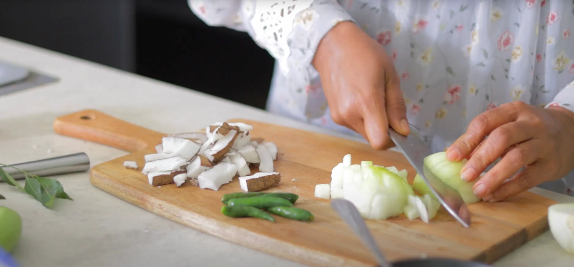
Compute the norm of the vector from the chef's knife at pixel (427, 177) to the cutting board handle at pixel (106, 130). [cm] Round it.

Around 41cm.

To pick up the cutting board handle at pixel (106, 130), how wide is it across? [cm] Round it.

Around 4cm.

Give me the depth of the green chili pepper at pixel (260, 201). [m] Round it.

Around 0.93m.

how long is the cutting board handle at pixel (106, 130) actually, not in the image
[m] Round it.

Around 0.13m.

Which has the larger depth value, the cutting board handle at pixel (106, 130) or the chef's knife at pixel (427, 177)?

The cutting board handle.

